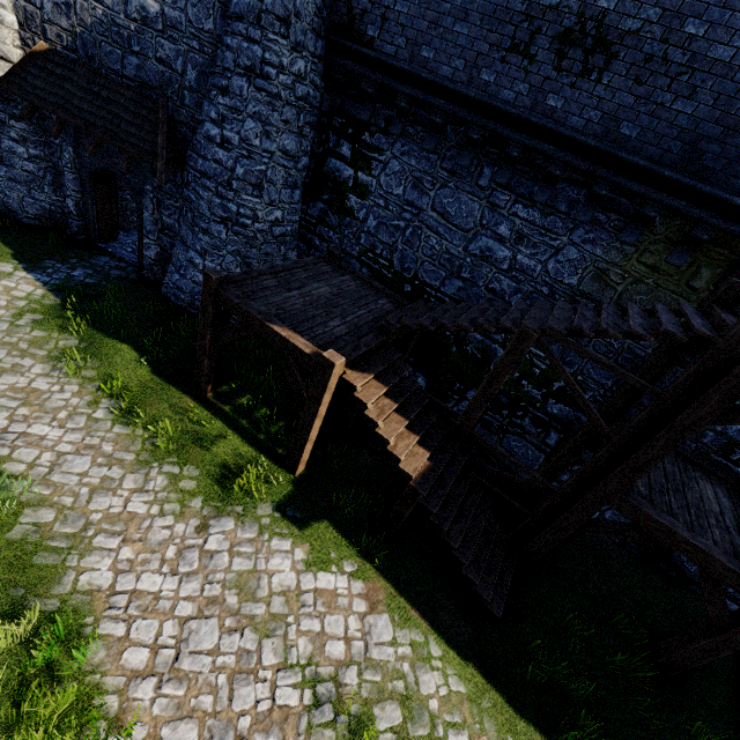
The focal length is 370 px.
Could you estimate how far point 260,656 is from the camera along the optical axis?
546 cm

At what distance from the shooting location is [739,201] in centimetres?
647

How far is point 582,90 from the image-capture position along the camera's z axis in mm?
7035

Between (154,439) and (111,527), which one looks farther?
(154,439)

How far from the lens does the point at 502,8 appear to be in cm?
720

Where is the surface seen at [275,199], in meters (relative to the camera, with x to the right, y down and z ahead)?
(-2.50, -4.52, 9.80)

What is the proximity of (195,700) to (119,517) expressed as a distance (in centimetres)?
309

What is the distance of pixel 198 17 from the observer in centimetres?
855

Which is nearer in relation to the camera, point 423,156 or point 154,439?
point 154,439

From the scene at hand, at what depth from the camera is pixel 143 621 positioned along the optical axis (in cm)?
534

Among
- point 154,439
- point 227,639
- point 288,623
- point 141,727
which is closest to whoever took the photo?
point 141,727

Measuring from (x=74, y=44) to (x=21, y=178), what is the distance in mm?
4846

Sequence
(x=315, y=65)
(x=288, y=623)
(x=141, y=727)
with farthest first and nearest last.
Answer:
(x=315, y=65), (x=288, y=623), (x=141, y=727)

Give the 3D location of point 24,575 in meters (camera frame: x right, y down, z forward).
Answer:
(-4.84, 2.88, 5.18)

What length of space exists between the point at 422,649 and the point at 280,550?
2898 millimetres

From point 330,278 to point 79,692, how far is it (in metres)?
8.06

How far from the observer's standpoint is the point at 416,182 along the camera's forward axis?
9703mm

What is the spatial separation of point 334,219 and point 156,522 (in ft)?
30.1

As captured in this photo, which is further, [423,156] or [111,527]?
[423,156]

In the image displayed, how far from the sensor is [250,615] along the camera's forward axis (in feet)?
19.0

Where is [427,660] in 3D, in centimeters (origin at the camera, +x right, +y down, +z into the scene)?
(94, 477, 607)

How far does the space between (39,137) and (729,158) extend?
1796 centimetres

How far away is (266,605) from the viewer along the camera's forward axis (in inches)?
235
